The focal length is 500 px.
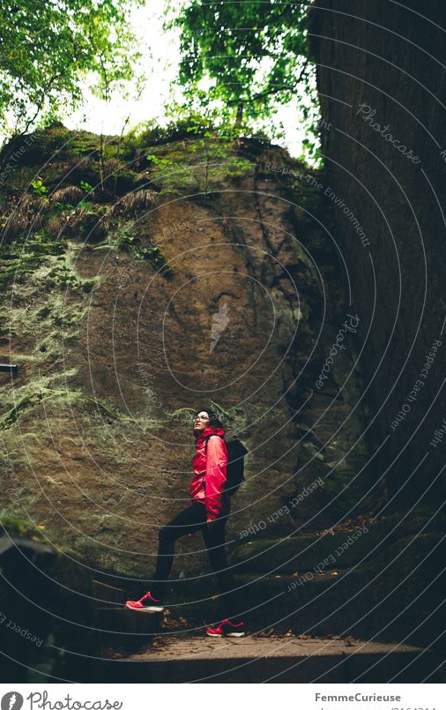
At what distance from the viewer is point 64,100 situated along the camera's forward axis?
12.5m

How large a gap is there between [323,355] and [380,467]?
248 cm

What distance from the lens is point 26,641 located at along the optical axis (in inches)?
141

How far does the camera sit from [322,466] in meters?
8.75

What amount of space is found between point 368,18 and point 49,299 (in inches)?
294

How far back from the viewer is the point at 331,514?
8.27 meters

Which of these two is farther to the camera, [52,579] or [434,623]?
[434,623]

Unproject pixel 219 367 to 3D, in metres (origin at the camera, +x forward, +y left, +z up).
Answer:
(9.41, 0.08, -0.23)

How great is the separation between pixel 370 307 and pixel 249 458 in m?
3.71

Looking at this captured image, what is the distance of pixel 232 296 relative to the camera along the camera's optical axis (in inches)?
399

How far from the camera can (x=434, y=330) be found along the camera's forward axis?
254 inches

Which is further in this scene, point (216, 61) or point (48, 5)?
point (216, 61)

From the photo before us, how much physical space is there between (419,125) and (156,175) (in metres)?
6.86

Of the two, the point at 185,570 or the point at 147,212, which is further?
the point at 147,212

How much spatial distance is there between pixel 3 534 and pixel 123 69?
1118cm

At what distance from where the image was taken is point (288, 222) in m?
11.2

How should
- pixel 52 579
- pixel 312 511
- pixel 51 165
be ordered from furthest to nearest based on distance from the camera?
1. pixel 51 165
2. pixel 312 511
3. pixel 52 579

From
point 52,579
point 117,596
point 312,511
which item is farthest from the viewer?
point 312,511

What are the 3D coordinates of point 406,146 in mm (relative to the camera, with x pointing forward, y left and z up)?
(6961, -2577, 2918)

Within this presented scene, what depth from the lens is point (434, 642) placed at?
5008mm

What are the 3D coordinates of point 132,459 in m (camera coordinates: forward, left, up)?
(8.18, 1.49, -1.71)

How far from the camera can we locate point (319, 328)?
10.3 meters

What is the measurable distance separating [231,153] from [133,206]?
2940mm
